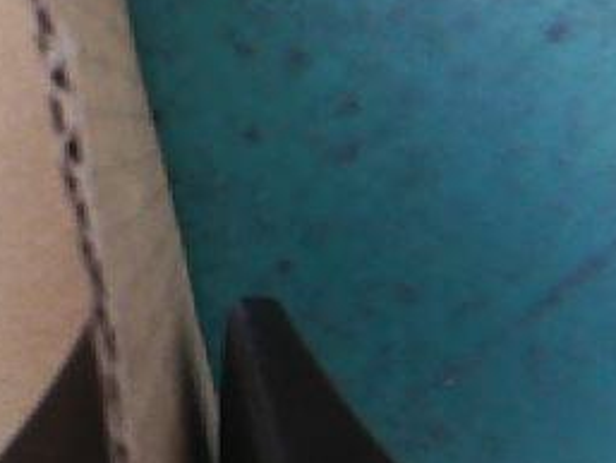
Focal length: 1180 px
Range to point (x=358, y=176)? 0.161 metres
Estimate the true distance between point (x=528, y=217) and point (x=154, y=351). 0.072 metres
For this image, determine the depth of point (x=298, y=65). 0.160 metres
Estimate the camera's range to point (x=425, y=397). 0.165 metres
